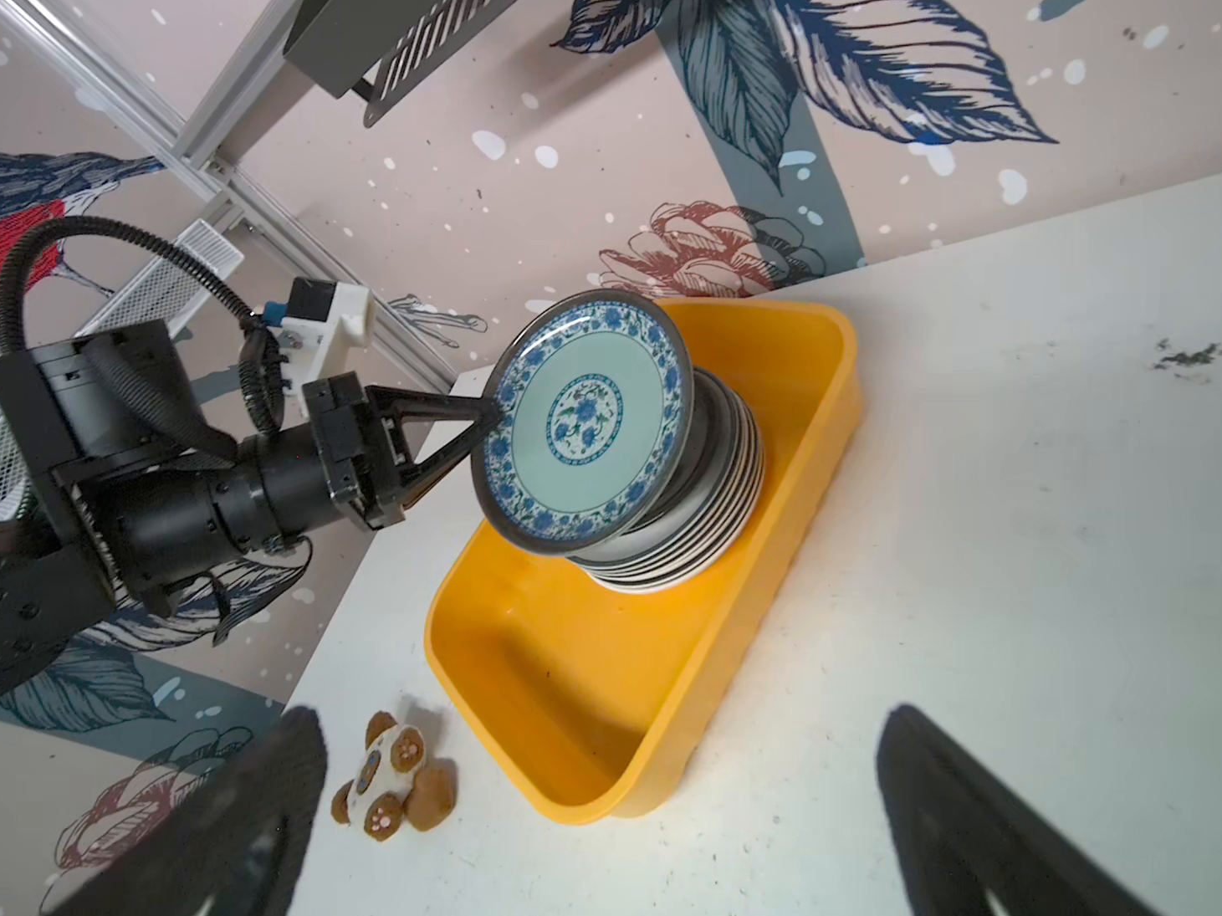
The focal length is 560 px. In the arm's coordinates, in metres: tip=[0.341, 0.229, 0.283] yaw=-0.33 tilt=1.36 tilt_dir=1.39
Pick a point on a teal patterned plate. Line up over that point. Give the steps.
Teal patterned plate: pixel (589, 427)
Going straight down, the gripper lands: below the image
Error right in the image ≈ -0.073 m
Error up in the image ≈ 0.205 m
Image right, in the arm's axes = (cos(yaw), sin(yaw)) = (cos(-0.33), sin(-0.33)) = (0.946, -0.324)
Image up, in the arm's axes = (-sin(yaw), cos(yaw)) = (0.324, 0.946)
Move = error right · image right + error up · image up = -0.073 · (0.946, -0.324) + 0.205 · (0.324, 0.946) = (-0.003, 0.218) m
Goal = tip + move = (0.341, 0.229) + (-0.003, 0.218) = (0.338, 0.447) m
Distance to move = √((-0.003)² + 0.218²) = 0.218 m
Lined up to begin with (within 0.02 m)? 0.218 ≥ 0.02, so no
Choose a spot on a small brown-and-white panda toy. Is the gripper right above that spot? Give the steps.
Small brown-and-white panda toy: pixel (392, 774)
Going straight down, the gripper lands: below the image
Error right in the image ≈ -0.354 m
Error up in the image ≈ 0.119 m
Image right, in the arm's axes = (cos(yaw), sin(yaw)) = (cos(-0.33), sin(-0.33)) = (0.946, -0.324)
Image up, in the arm's axes = (-sin(yaw), cos(yaw)) = (0.324, 0.946)
Move = error right · image right + error up · image up = -0.354 · (0.946, -0.324) + 0.119 · (0.324, 0.946) = (-0.296, 0.227) m
Goal = tip + move = (0.341, 0.229) + (-0.296, 0.227) = (0.045, 0.456) m
Distance to move = √((-0.296)² + 0.227²) = 0.373 m
Lined up (within 0.02 m)? 0.373 ≥ 0.02, so no
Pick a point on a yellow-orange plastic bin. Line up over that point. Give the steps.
Yellow-orange plastic bin: pixel (585, 701)
Going straight down, the gripper lands: below the image
Error right in the image ≈ -0.188 m
Error up in the image ≈ 0.139 m
Image right, in the arm's axes = (cos(yaw), sin(yaw)) = (cos(-0.33), sin(-0.33)) = (0.946, -0.324)
Image up, in the arm's axes = (-sin(yaw), cos(yaw)) = (0.324, 0.946)
Move = error right · image right + error up · image up = -0.188 · (0.946, -0.324) + 0.139 · (0.324, 0.946) = (-0.133, 0.192) m
Goal = tip + move = (0.341, 0.229) + (-0.133, 0.192) = (0.208, 0.421) m
Distance to move = √((-0.133)² + 0.192²) = 0.234 m
Lined up to begin with (within 0.02 m)? 0.234 ≥ 0.02, so no
